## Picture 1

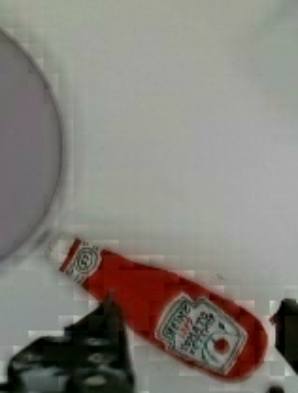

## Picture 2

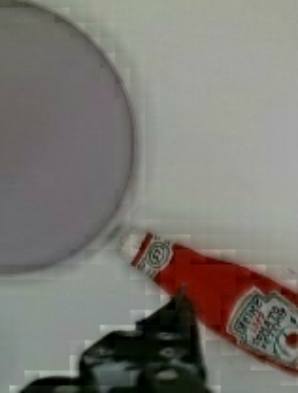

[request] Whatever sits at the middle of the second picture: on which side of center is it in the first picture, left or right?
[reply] Left
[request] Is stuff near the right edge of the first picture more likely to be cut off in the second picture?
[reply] Yes
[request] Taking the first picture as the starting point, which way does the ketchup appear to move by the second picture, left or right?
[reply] Right
